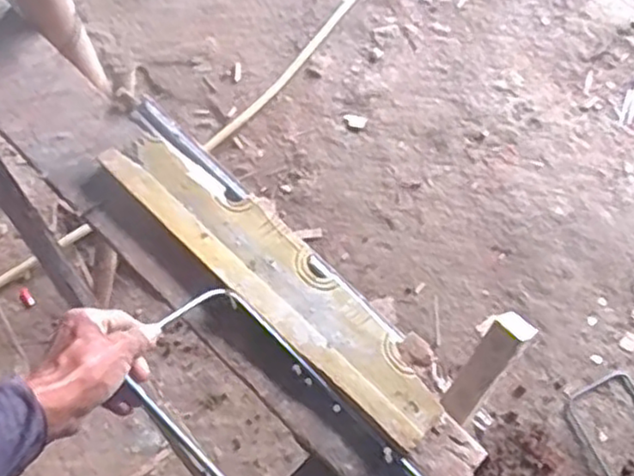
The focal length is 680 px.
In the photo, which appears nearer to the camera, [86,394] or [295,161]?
[86,394]

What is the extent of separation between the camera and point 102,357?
53.7 centimetres

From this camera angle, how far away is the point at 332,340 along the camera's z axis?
67.4 centimetres

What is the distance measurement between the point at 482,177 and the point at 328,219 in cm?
38.0

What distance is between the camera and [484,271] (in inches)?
60.11

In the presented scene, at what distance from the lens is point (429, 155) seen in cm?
163.6

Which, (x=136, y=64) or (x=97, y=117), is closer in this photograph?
(x=97, y=117)

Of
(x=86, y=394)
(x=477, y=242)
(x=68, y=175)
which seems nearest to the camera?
(x=86, y=394)

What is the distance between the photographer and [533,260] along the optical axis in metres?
1.53

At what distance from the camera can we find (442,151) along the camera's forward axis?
5.364 ft

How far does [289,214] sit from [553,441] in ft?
2.49

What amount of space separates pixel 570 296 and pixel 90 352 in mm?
1221

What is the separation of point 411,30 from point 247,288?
128.9 centimetres

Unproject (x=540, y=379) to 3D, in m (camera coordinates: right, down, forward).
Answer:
(0.475, 0.300, 1.426)

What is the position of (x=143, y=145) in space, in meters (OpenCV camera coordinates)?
(-0.196, -0.104, 0.774)

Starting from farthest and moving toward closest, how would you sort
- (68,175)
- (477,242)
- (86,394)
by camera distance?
(477,242), (68,175), (86,394)

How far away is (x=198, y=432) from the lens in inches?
56.85

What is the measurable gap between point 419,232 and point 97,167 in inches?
36.94

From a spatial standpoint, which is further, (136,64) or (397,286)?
(136,64)

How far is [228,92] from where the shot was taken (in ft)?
5.71

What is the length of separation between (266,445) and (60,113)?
86.6 cm

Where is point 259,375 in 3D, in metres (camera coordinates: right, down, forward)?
(-0.058, 0.137, 0.678)

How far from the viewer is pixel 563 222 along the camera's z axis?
1.56 m
